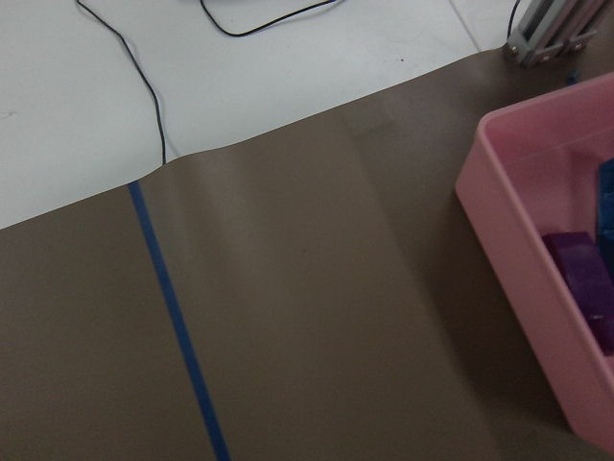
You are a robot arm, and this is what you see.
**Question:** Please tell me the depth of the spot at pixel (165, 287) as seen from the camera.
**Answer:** Estimated at 39.2 centimetres.

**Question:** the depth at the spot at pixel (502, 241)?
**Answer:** Maybe 34.2 centimetres.

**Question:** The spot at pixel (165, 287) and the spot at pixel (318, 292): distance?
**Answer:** Around 13.5 centimetres, point to point.

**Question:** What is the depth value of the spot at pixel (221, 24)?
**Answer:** About 58.2 centimetres from the camera.

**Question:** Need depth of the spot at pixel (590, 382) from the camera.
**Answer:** Roughly 28.1 centimetres.

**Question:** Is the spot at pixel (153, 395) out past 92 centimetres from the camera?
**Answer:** No.

